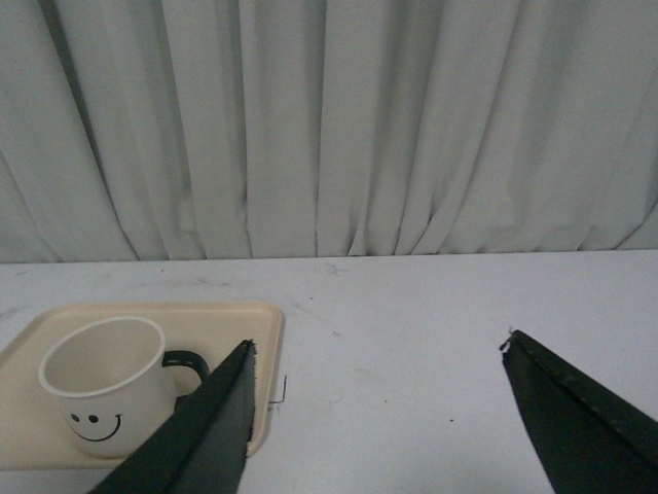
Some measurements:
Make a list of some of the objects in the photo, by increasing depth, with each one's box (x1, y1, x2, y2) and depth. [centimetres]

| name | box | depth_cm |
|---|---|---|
| white smiley face mug | [38, 316, 209, 458] | 36.9 |
| beige plastic tray | [0, 302, 283, 470] | 37.4 |
| white curtain | [0, 0, 658, 262] | 50.6 |

